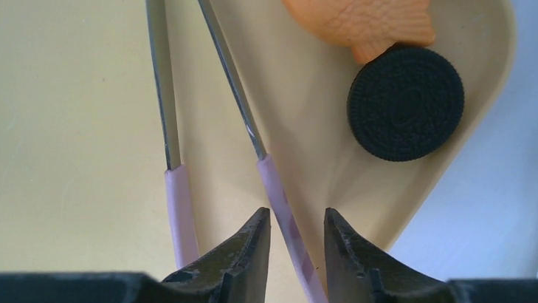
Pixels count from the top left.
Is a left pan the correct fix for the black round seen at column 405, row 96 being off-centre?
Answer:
no
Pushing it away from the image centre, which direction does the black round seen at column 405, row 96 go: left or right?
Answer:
right
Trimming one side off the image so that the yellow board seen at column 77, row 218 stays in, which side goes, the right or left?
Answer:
right
